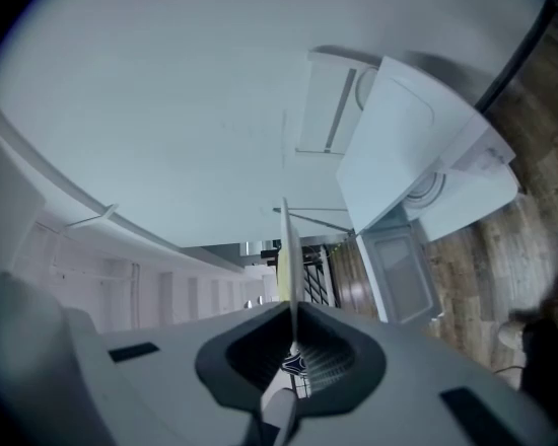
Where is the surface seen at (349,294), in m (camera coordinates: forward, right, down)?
(1.898, 0.978, 1.019)

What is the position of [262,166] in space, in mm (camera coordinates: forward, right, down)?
(670, -78, -253)

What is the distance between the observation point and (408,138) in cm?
21.4

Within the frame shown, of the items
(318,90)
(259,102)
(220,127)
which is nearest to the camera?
(318,90)

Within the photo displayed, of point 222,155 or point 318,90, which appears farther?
point 222,155

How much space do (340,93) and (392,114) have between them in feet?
0.59

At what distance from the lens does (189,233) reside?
1.33 meters

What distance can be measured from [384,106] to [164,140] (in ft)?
2.31

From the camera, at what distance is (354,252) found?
176.0cm

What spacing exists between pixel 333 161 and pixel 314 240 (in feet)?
7.91

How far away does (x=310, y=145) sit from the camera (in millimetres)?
521

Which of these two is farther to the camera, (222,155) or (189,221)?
(189,221)

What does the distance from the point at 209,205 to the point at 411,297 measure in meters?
1.08

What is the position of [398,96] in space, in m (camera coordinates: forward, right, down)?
(0.206, 0.237, -0.266)

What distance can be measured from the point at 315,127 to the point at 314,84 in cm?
14.3

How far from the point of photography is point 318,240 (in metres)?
2.92

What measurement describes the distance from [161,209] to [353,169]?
112.0cm

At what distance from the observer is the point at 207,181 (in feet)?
2.39

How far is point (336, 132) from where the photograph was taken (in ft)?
1.52

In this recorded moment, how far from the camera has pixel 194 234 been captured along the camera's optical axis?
4.454 ft

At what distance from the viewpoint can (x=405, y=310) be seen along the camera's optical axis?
0.32m

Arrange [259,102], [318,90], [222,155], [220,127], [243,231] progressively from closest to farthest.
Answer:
[318,90] → [259,102] → [220,127] → [222,155] → [243,231]

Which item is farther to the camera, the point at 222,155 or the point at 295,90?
the point at 222,155
